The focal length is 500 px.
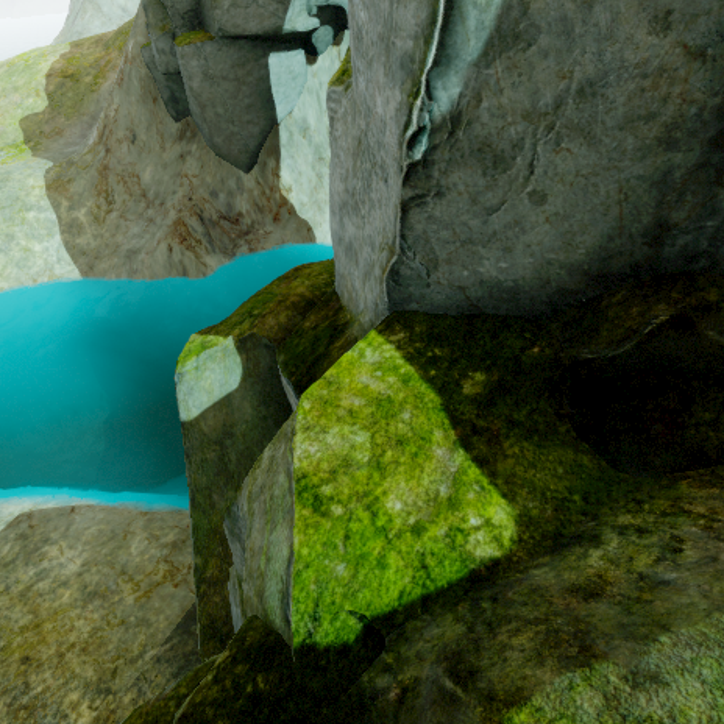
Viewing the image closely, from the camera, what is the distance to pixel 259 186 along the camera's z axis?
888 inches

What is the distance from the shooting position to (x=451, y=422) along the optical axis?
4.06 metres

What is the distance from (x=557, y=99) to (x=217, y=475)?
296 inches

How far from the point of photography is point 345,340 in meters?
6.07

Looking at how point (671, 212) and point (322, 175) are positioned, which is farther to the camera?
point (322, 175)

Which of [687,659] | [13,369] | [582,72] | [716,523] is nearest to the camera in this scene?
[687,659]

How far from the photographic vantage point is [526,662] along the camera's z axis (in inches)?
90.7

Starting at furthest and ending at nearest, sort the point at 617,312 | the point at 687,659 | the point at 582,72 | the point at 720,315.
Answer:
the point at 617,312 > the point at 720,315 > the point at 582,72 > the point at 687,659

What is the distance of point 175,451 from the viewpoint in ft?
69.6

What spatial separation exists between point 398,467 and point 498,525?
81 centimetres

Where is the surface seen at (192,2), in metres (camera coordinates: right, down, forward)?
(-6.42, -13.64, 18.54)

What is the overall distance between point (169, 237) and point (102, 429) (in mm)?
8653

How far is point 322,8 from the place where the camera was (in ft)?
63.7

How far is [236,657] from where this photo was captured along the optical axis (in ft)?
10.8

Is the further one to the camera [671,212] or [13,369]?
[13,369]

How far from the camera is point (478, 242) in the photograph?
4251mm

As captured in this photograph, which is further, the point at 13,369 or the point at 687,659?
the point at 13,369

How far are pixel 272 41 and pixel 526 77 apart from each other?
67.5 ft

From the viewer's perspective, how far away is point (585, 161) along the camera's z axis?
11.6ft

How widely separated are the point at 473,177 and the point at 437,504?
248 centimetres

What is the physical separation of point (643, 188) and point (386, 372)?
2.41 m

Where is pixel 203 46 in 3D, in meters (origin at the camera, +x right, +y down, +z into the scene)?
(-5.96, -11.88, 18.43)

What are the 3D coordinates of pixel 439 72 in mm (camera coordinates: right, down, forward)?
(522, -1963, 3356)
